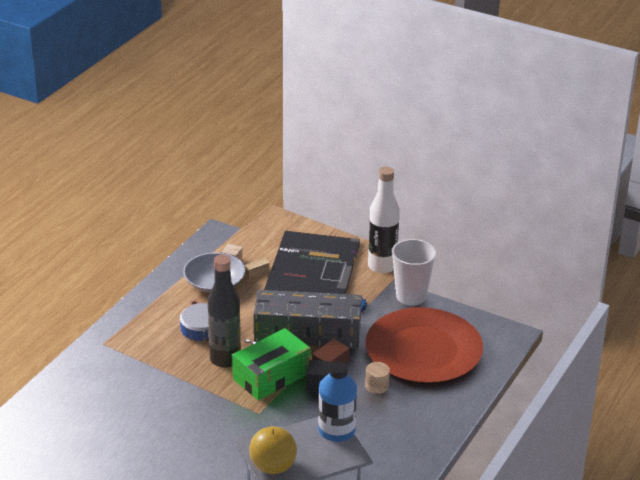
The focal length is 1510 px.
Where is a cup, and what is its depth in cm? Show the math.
Position in the image: (413, 270)
Edges: (414, 239), (414, 304)
Size in the image = 304 - 239 = 65 px
Physical size ≈ 13.0 cm
Depth = focal length × physical size / size in the image = 1510 × 13.0 / 65 = 302.0 cm
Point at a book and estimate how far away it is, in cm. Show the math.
Position in the image: (313, 263)
Edges: (275, 260), (352, 268)
Size in the image = √((352 - 275)² + (268 - 260)²) = 77 px
Physical size ≈ 16.0 cm
Depth = focal length × physical size / size in the image = 1510 × 16.0 / 77 = 313.8 cm
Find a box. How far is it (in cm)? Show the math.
Position in the image: (309, 316)
Edges: (253, 316), (360, 321)
Size in the image = √((360 - 253)² + (321 - 316)²) = 107 px
Physical size ≈ 20.4 cm
Depth = focal length × physical size / size in the image = 1510 × 20.4 / 107 = 287.9 cm
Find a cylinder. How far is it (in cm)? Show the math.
Position in the image: (377, 377)
Edges: (376, 393), (378, 362)
Size in the image = √((378 - 376)² + (393 - 362)²) = 31 px
Physical size ≈ 5.7 cm
Depth = focal length × physical size / size in the image = 1510 × 5.7 / 31 = 277.6 cm
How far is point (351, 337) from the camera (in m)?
2.897
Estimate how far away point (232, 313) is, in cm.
279.3
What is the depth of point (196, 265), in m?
3.095
